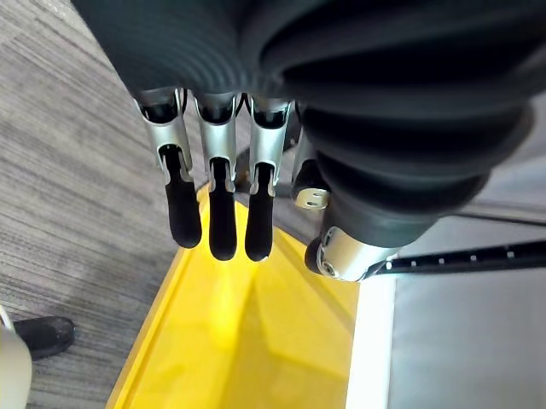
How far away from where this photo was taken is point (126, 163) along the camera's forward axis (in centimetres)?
60.5

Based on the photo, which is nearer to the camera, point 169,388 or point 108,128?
point 169,388

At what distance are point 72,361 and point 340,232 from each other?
1.940 feet

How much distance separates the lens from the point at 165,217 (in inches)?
24.70

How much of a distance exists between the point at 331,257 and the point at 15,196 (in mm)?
622

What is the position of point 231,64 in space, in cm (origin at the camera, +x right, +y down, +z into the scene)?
(-1.2, -3.7, 6.4)

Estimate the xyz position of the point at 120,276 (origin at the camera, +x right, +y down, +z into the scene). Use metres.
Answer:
(-0.332, 0.132, 0.541)

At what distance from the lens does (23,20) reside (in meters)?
0.545

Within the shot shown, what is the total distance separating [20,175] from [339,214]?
646 millimetres

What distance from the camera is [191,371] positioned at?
363 mm

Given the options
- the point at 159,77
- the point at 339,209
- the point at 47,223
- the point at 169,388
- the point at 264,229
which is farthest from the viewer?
the point at 47,223

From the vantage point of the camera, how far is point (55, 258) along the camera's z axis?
486mm

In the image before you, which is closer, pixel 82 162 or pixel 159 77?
pixel 159 77

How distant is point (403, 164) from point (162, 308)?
0.390 m

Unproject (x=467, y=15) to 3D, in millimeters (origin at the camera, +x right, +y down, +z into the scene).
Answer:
(32, -34, 43)

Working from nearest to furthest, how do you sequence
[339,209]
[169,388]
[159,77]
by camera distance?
[159,77] < [339,209] < [169,388]

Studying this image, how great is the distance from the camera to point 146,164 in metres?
0.633

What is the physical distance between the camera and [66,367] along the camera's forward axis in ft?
1.497

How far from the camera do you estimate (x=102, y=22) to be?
60 millimetres

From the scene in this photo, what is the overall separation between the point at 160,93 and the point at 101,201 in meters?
0.577

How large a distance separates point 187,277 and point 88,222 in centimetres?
29.6

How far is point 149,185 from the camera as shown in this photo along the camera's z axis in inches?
24.56

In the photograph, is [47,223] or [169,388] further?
[47,223]
